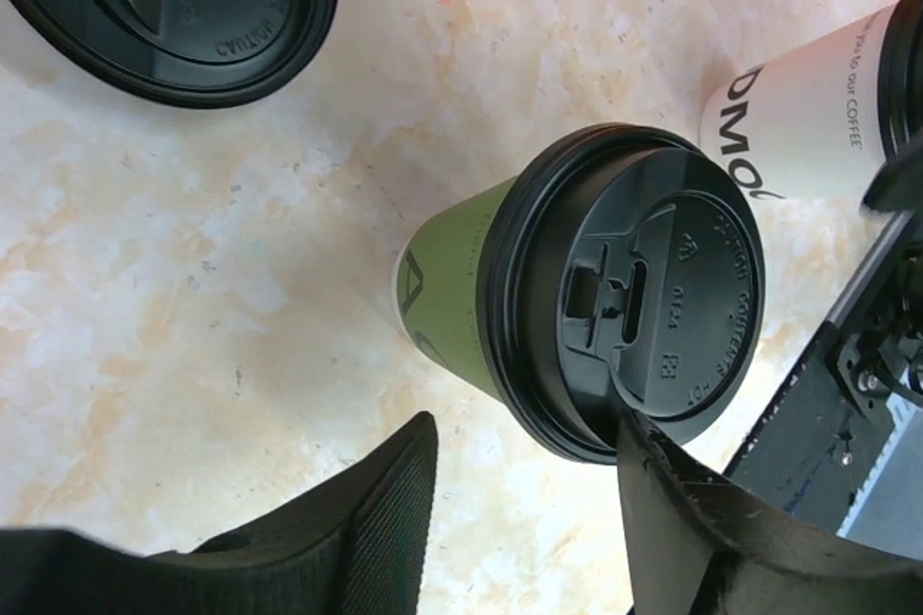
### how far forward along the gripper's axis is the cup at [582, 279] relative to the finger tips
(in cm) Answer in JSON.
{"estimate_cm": 2.0}

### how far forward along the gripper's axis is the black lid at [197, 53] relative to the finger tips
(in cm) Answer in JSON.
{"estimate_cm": 11.0}

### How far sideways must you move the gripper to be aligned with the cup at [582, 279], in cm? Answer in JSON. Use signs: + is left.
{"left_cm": -1.2}

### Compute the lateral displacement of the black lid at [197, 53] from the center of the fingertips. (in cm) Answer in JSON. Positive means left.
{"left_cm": 10.2}

